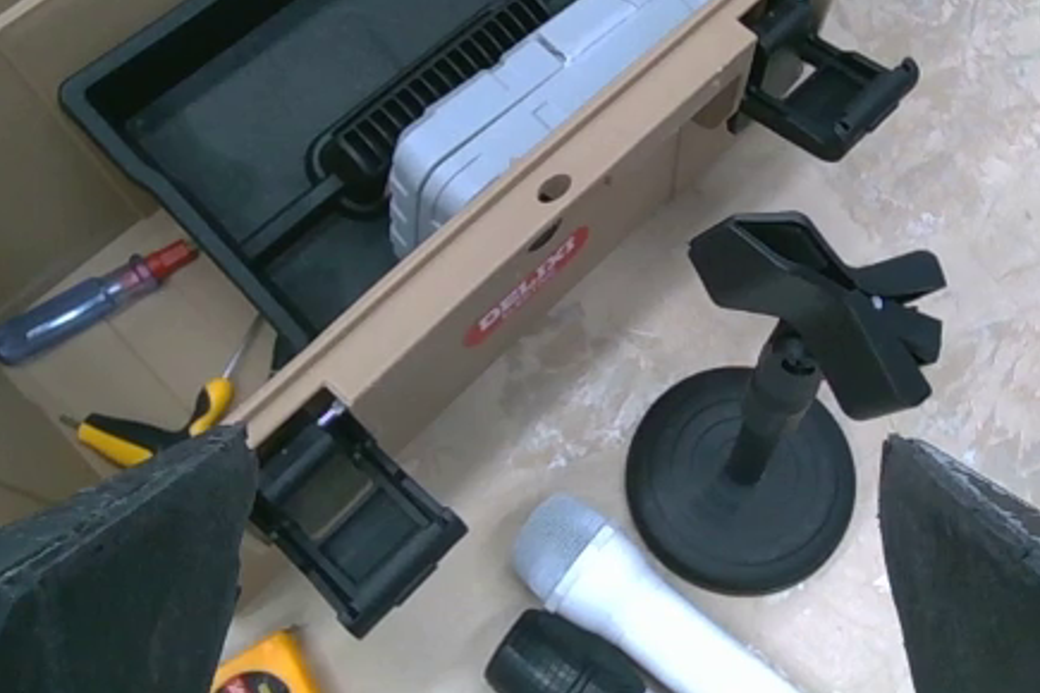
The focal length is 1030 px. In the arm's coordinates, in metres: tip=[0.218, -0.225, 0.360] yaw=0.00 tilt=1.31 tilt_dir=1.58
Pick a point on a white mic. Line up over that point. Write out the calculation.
White mic: pixel (582, 565)
Where the gripper would land: (612, 684)
Gap right in the picture: about -0.013 m
Gap up in the picture: about 0.046 m
Picture right, in the arm's axes = (cos(yaw), sin(yaw)) = (cos(0.00), sin(0.00)) = (1.000, 0.000)
Picture up, in the arm's axes = (-sin(yaw), cos(yaw)) = (0.000, 1.000)
Move = gap right * picture right + gap up * picture up = -0.013 * (1.000, 0.000) + 0.046 * (0.000, 1.000) = (-0.013, 0.046) m
Goal = tip + move = (0.218, -0.225) + (-0.013, 0.046) = (0.205, -0.179) m
Length of the move = sqrt((-0.013)^2 + 0.046^2) = 0.048 m
Already lined up (within 0.02 m)? 0.048 >= 0.02, so no
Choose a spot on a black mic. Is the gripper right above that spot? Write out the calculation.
Black mic: pixel (560, 677)
Where the gripper would land: (612, 684)
Gap right in the picture: about -0.021 m
Gap up in the picture: about 0.002 m
Picture right, in the arm's axes = (cos(yaw), sin(yaw)) = (cos(0.00), sin(0.00)) = (1.000, 0.000)
Picture up, in the arm's axes = (-sin(yaw), cos(yaw)) = (0.000, 1.000)
Move = gap right * picture right + gap up * picture up = -0.021 * (1.000, 0.000) + 0.002 * (0.000, 1.000) = (-0.021, 0.002) m
Goal = tip + move = (0.218, -0.225) + (-0.021, 0.002) = (0.197, -0.223) m
Length of the move = sqrt((-0.021)^2 + 0.002^2) = 0.021 m
Lined up (within 0.02 m)? 0.021 >= 0.02, so no
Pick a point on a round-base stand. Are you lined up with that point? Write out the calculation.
Round-base stand: pixel (744, 538)
Where the gripper would land: (612, 684)
Gap right in the picture: about 0.059 m
Gap up in the picture: about 0.066 m
Picture right, in the arm's axes = (cos(yaw), sin(yaw)) = (cos(0.00), sin(0.00)) = (1.000, 0.000)
Picture up, in the arm's axes = (-sin(yaw), cos(yaw)) = (0.000, 1.000)
Move = gap right * picture right + gap up * picture up = 0.059 * (1.000, 0.000) + 0.066 * (0.000, 1.000) = (0.059, 0.066) m
Goal = tip + move = (0.218, -0.225) + (0.059, 0.066) = (0.277, -0.159) m
Length of the move = sqrt(0.059^2 + 0.066^2) = 0.089 m
Lined up (within 0.02 m)? 0.089 >= 0.02, so no
